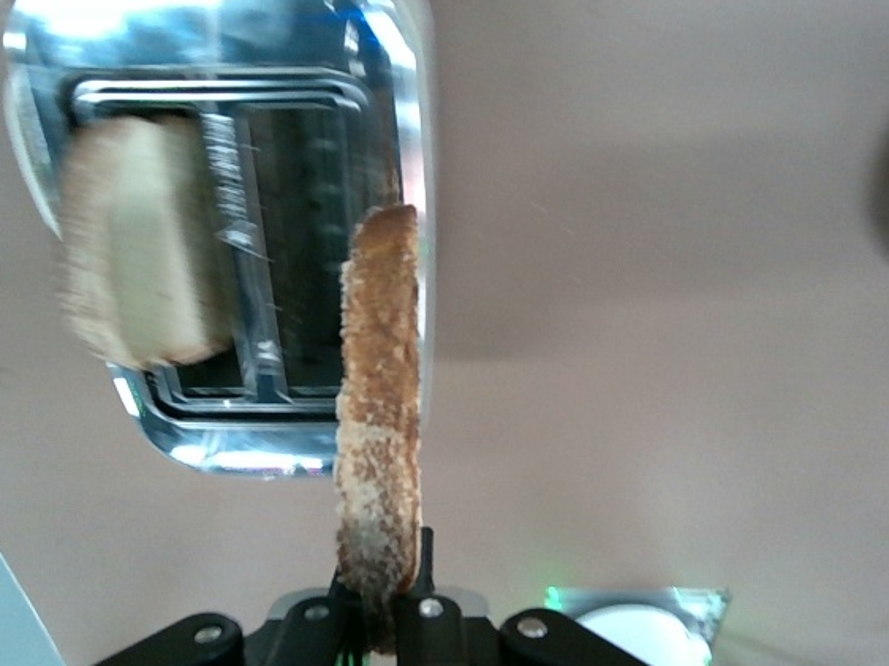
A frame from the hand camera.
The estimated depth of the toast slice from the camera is 12.0cm.
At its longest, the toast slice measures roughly 9.6cm.
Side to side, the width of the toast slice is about 1.6cm.
